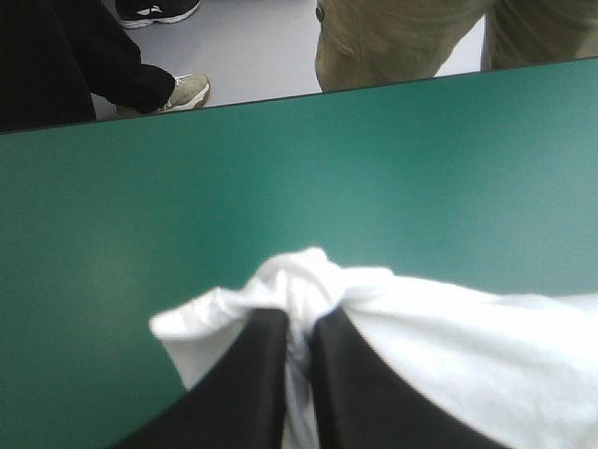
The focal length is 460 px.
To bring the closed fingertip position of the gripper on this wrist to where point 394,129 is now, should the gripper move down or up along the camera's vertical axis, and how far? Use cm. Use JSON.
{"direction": "up", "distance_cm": 7.8}

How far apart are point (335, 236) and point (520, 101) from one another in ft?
0.513

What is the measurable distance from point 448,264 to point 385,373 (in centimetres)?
18.1

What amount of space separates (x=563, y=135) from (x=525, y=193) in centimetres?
5.4

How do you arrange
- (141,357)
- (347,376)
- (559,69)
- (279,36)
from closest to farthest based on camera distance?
(347,376) < (141,357) < (559,69) < (279,36)

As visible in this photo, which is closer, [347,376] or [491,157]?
[347,376]

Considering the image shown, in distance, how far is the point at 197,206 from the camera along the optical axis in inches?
11.07

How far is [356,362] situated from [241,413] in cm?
2.4

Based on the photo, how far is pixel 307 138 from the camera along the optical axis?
0.995 ft

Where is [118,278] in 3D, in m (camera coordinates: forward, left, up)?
(0.258, 0.098, -0.043)

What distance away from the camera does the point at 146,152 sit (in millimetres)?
309

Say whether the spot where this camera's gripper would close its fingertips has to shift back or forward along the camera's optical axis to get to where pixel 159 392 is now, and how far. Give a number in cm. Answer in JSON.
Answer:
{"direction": "forward", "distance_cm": 10.3}

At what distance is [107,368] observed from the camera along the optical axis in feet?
0.760

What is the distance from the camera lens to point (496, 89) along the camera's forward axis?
0.313 m

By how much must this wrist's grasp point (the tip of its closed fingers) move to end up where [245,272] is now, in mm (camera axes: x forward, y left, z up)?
(135, 29, -8)

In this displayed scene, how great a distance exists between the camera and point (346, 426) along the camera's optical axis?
63 millimetres

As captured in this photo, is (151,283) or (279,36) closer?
(151,283)

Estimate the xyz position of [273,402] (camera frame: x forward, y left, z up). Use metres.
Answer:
(0.073, 0.003, -0.032)

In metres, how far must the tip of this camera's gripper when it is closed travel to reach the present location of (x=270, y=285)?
0.014

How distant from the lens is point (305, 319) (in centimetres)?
10.3

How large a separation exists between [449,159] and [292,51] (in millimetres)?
1384

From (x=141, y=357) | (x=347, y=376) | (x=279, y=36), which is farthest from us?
(x=279, y=36)

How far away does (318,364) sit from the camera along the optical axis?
0.091 metres

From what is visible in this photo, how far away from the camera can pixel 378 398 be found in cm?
7.1

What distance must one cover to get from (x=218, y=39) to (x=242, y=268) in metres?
1.538

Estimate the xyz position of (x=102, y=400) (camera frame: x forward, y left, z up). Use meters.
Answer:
(0.223, 0.092, -0.095)
